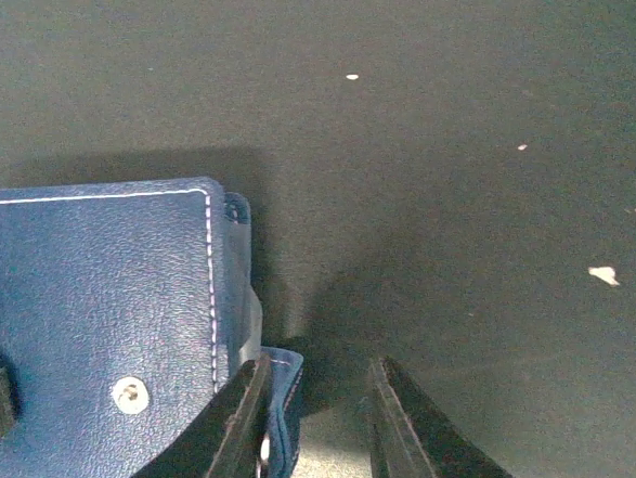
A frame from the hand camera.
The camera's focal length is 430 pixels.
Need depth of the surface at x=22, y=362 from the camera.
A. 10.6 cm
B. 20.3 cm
A. 10.6 cm

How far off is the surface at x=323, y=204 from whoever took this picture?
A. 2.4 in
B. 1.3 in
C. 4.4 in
C. 4.4 in

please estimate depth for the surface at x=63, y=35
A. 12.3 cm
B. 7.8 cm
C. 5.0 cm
A. 12.3 cm

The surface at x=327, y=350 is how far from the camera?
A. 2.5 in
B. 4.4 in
B. 4.4 in

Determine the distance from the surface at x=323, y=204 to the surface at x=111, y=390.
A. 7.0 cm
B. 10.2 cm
A. 7.0 cm

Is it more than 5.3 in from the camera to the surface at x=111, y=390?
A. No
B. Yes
A. No

